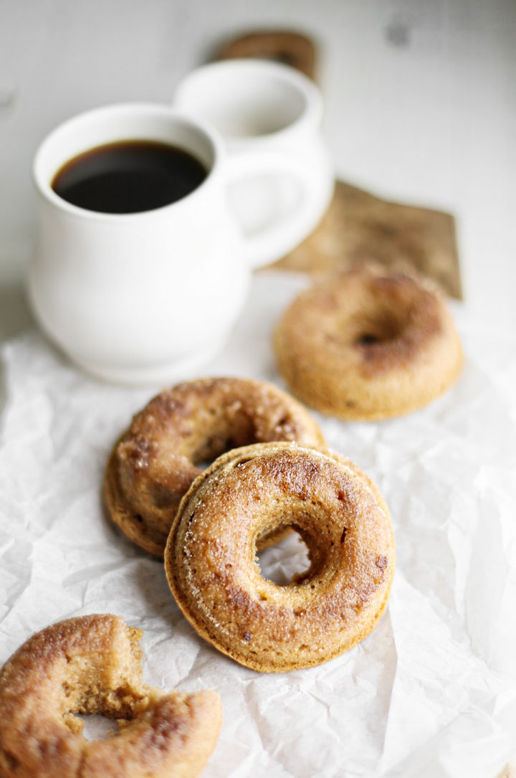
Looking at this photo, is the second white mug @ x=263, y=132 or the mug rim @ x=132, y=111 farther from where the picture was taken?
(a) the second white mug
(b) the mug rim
a
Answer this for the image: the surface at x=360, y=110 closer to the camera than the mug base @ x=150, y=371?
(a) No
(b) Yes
a
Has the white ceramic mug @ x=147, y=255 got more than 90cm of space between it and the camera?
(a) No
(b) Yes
a
